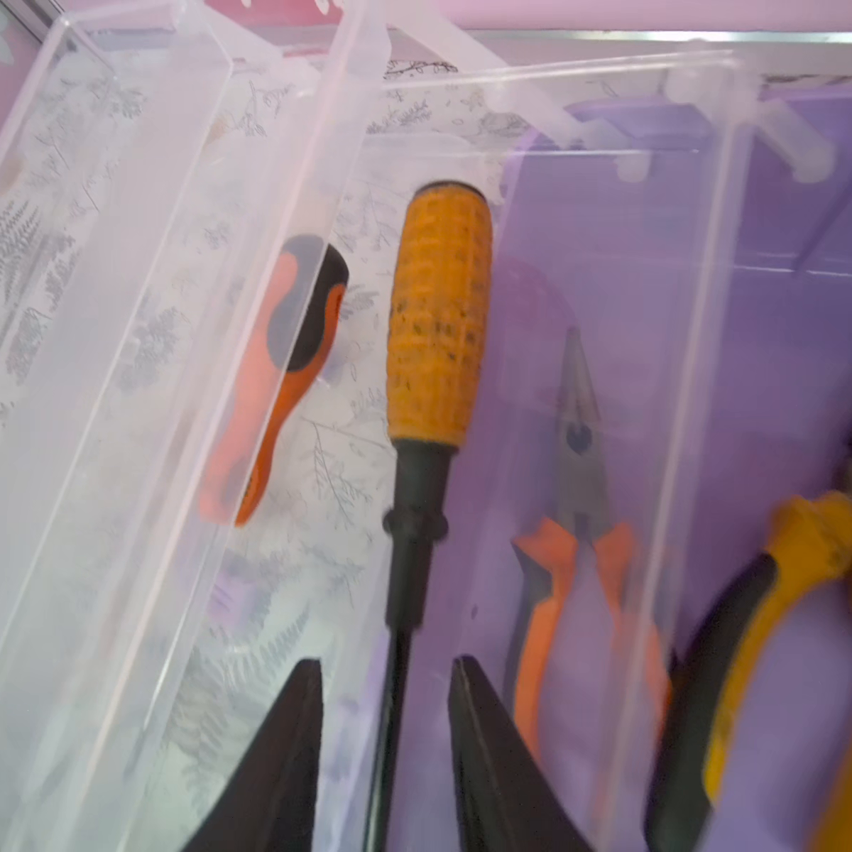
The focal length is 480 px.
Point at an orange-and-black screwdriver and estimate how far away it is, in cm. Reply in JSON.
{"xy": [438, 312], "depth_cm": 11.7}
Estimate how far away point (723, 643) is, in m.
0.133
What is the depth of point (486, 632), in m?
0.183
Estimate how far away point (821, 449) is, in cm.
16.3
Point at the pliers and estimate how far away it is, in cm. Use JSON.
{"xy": [580, 522], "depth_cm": 16.6}
